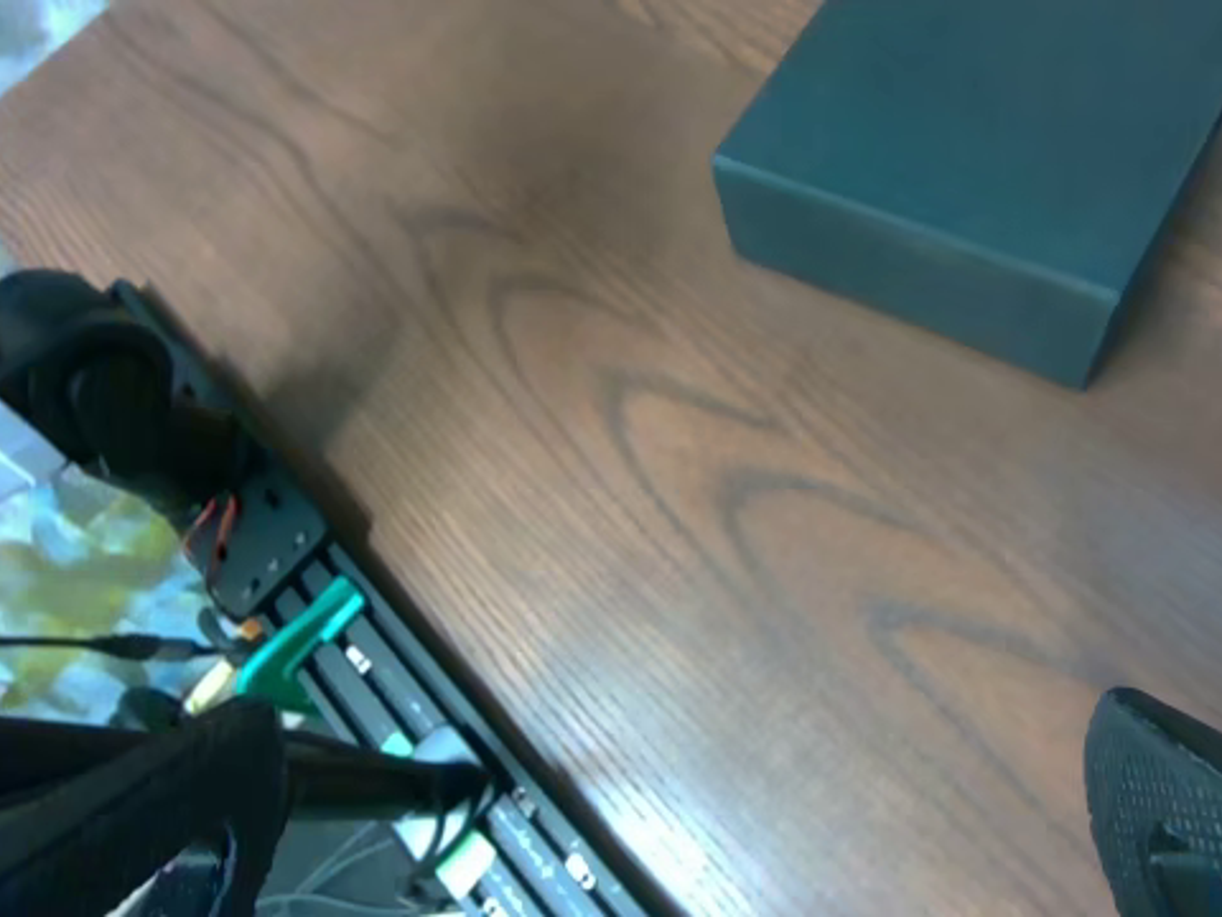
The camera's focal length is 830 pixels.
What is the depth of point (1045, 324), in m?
0.367
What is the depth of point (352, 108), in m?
0.622
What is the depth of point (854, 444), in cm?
42.2
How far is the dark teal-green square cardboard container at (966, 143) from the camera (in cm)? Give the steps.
Real size ≈ 19.7 cm
Edges: (795, 45), (1176, 195)
Size in the image = sqrt((1176 - 795)^2 + (195 - 45)^2) = 409 px
Distance = focal length * real size / size in the image = 830 * 19.7 / 409 = 40.0 cm
